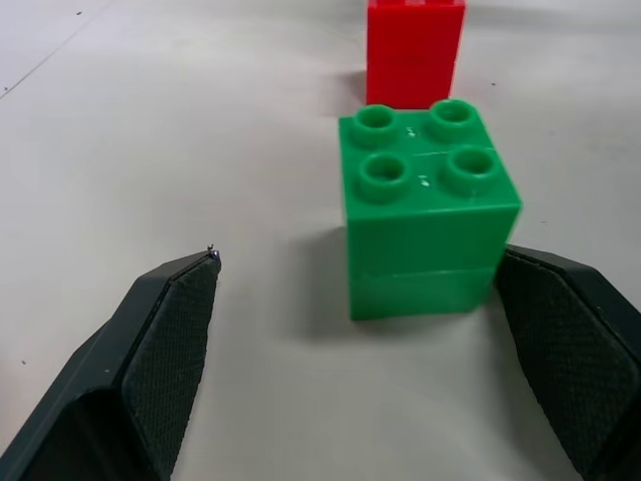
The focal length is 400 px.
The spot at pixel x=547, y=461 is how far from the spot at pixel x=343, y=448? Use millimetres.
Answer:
40 mm.
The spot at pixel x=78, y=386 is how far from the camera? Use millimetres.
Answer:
55 mm.
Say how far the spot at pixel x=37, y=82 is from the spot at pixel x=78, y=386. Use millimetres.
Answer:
200 mm.
